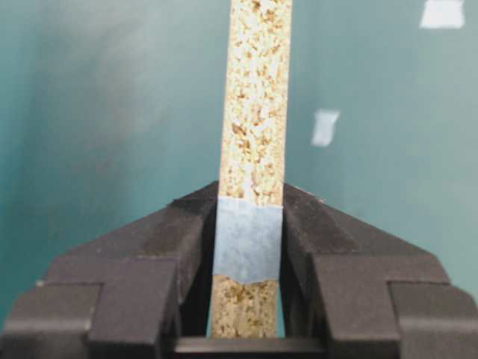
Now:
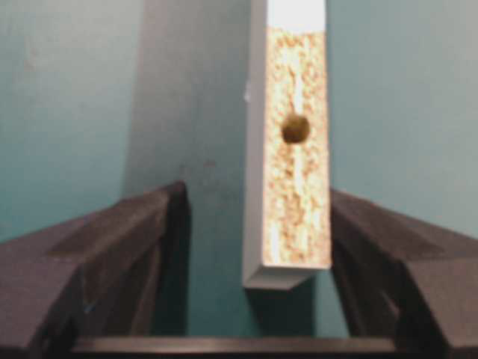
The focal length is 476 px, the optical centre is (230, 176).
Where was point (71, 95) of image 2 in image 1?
[189, 144]
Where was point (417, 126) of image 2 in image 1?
[432, 161]
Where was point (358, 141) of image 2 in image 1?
[389, 174]
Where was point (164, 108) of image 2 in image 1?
hidden
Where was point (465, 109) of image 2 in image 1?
[468, 148]
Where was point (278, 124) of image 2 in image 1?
moved
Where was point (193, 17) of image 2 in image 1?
hidden
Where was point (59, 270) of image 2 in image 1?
on the gripper
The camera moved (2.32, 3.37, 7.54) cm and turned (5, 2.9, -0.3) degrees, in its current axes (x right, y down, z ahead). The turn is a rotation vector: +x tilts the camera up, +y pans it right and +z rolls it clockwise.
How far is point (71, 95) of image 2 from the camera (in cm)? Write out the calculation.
Match in image 1: (189, 144)
Lens distortion: small
Without the rotation = (189, 144) rotated by (-5, -2.9, 0.3) degrees = (165, 185)
Disparity in x = 165 − 71 = 94 px
Pixels from centre = 165 − 230 = -65 px
Depth = (focal length × move right − pixels from centre × move ahead) / disparity = (476 × 2.32 − (-65) × 7.54) / 94 = (1104.32 − (-490.1)) / 94 = 1594.42 / 94 = 17.0 cm
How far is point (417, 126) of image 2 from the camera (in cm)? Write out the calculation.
Match in image 1: (432, 161)
Lens distortion: small
Without the rotation = (432, 161) rotated by (-5, -2.9, 0.3) degrees = (404, 203)
Disparity in y = 203 − 126 = 77 px
Pixels from centre = 203 − 176 = 27 px
Depth = (focal length × move down − pixels from centre × move ahead) / disparity = (476 × 3.37 − 27 × 7.54) / 77 = (1604.12 − 203.58) / 77 = 1400.54 / 77 = 18.2 cm
